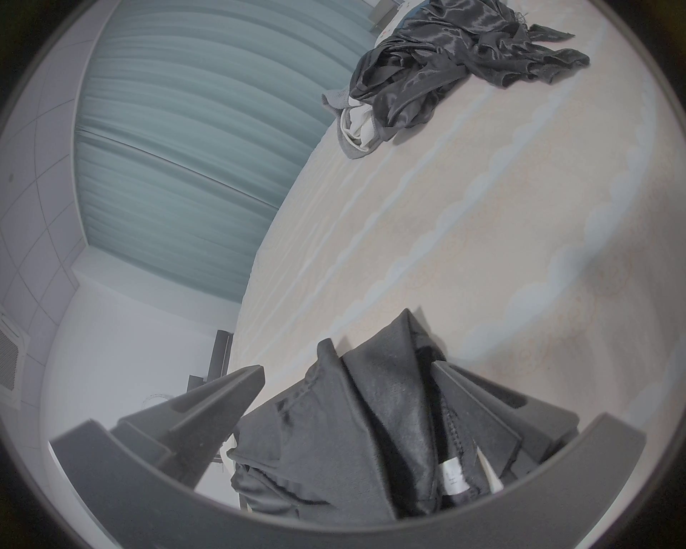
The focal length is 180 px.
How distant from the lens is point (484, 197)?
3.91 inches

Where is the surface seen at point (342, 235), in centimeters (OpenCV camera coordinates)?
(0.0, -5.4, 24.8)

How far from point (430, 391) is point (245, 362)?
2.099ft

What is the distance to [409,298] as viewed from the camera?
12.9cm

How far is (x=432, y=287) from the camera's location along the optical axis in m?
0.117

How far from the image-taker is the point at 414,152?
17.6 centimetres

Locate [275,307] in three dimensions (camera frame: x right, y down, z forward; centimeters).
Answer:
(-15.5, 7.6, 40.8)

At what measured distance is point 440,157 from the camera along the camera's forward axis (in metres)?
0.142

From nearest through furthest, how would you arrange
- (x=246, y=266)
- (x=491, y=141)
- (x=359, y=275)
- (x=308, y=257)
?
1. (x=491, y=141)
2. (x=359, y=275)
3. (x=308, y=257)
4. (x=246, y=266)

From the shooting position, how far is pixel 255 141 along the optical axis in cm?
112.2

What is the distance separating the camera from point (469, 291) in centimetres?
9.5

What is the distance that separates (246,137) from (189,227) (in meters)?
1.085

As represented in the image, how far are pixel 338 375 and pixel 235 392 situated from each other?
0.279ft

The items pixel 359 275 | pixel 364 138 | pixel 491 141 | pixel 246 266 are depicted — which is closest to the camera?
pixel 491 141

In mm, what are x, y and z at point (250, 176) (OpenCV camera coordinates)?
(-757, -807, 1310)

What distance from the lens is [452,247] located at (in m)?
0.112

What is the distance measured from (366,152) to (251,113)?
1.362 metres

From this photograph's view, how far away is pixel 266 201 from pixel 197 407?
172.4 centimetres

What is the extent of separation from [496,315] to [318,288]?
0.209m

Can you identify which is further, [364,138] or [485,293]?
[364,138]

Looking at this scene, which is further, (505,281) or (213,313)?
(213,313)

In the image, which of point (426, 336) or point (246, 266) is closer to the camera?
point (426, 336)

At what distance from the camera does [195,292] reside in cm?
210.0
